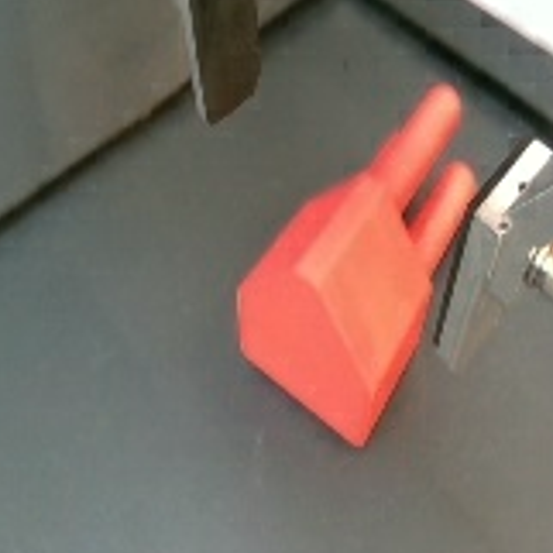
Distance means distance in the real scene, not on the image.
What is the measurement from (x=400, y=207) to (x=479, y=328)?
0.068 m

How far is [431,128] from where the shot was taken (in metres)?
0.198

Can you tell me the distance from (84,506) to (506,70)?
0.758 ft

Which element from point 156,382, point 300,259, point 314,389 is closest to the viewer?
point 300,259

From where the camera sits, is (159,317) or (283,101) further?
(283,101)

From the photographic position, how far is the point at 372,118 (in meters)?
0.261

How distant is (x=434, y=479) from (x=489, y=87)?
0.535 feet

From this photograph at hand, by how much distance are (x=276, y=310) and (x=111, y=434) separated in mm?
71

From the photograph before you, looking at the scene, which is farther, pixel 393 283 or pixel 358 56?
pixel 358 56

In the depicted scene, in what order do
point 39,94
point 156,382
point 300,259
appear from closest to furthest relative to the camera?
point 300,259 < point 156,382 < point 39,94

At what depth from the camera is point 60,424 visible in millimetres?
194

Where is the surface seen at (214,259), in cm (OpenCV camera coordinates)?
(-2.5, -0.5, 22.5)

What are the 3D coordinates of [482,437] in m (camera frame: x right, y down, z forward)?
(0.072, 0.042, 0.181)

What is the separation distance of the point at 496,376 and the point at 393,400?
0.129ft

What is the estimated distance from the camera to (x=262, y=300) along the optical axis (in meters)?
0.172

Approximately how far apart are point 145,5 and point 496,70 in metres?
0.169

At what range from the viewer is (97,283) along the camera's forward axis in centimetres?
22.3

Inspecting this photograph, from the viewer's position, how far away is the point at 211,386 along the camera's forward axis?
0.197 meters

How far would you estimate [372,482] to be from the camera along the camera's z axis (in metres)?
0.176

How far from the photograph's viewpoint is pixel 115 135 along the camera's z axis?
0.255 meters

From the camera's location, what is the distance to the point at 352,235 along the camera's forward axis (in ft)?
0.527

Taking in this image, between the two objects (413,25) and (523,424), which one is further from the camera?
(413,25)

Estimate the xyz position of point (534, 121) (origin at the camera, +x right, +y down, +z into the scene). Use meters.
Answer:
(0.123, -0.055, 0.250)
